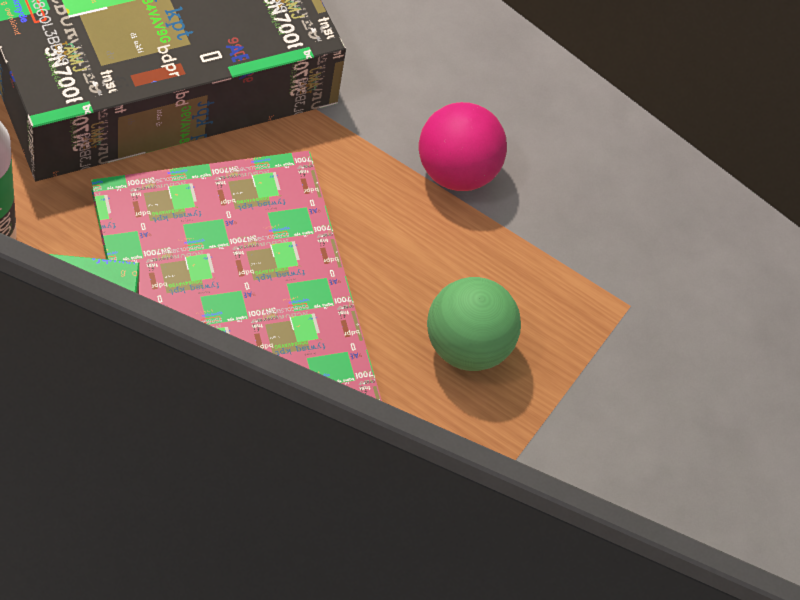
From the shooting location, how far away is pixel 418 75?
130.2 centimetres

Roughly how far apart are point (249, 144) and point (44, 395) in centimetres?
60.4

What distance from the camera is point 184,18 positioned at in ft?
4.026

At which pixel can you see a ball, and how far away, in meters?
[474, 323], 1.138 meters

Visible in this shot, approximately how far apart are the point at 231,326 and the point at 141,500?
469 mm

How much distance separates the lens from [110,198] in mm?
1202

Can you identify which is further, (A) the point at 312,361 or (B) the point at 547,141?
(B) the point at 547,141

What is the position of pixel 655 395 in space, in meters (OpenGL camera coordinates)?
(0.157, -0.059, -1.189)

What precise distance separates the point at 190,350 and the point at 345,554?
0.353ft

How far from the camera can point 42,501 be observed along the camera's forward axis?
2.409ft

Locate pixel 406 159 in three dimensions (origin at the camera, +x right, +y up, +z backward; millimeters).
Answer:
(4, 92, -1262)

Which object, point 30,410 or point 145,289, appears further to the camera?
point 145,289

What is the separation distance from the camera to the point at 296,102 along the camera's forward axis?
4.128ft

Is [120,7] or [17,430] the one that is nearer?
[17,430]

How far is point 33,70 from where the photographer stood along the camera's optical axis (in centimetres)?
119.0

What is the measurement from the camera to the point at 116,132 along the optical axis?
1206 millimetres

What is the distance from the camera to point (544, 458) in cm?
115.6

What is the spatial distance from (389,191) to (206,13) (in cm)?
16.3
